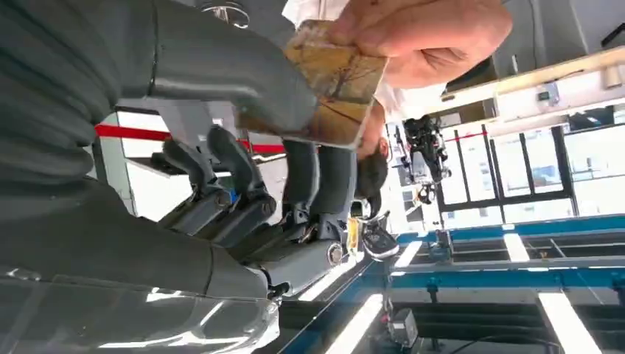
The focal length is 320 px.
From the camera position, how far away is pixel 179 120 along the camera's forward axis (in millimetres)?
1415

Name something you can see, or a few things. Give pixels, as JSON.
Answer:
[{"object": "card", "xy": [340, 77]}]

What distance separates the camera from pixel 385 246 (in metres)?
2.073

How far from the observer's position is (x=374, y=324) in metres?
3.212

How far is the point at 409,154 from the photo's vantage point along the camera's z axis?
4.508 metres

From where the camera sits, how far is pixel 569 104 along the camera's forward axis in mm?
2332

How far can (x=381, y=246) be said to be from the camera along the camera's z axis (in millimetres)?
2079
